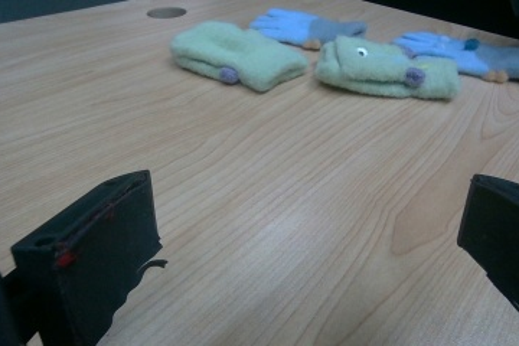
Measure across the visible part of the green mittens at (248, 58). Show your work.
Actual span: about 11.5 cm
Opposite edges: (175, 37), (301, 74)
Apparent span = sqrt((301 - 175)^2 + (74 - 37)^2) = 131 px
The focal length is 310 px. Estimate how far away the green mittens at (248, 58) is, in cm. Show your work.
Depth = focal length * actual span / apparent span = 310 * 11.5 / 131 = 27.2 cm
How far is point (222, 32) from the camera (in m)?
0.282
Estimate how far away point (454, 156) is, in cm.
20.1
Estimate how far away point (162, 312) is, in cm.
12.2
